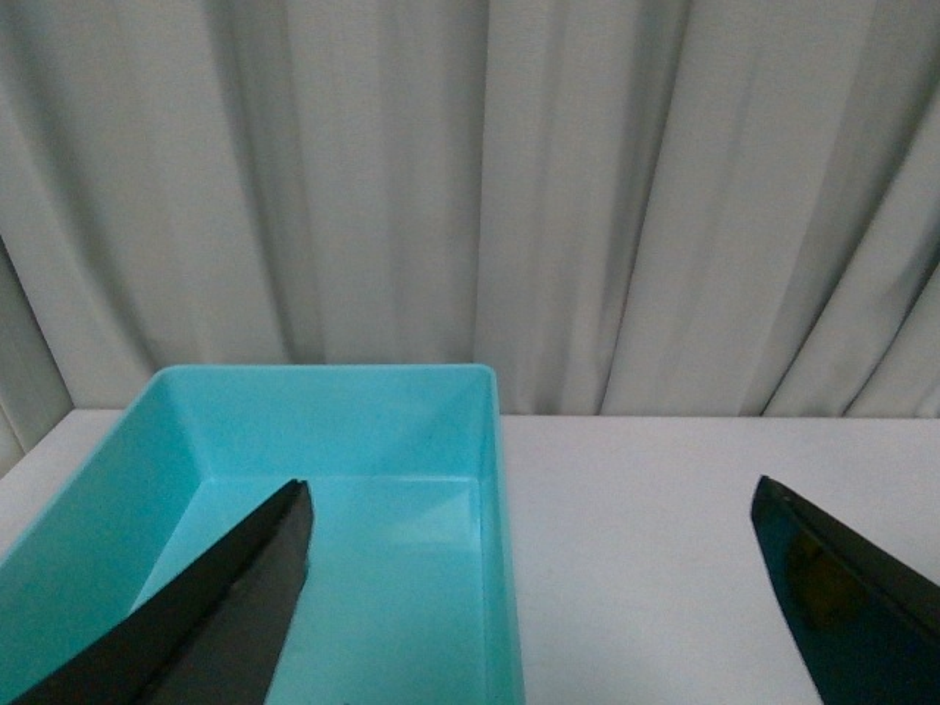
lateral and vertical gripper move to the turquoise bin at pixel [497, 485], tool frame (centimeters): 1 to the right; 15 down
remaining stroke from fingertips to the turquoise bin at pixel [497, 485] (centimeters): 17
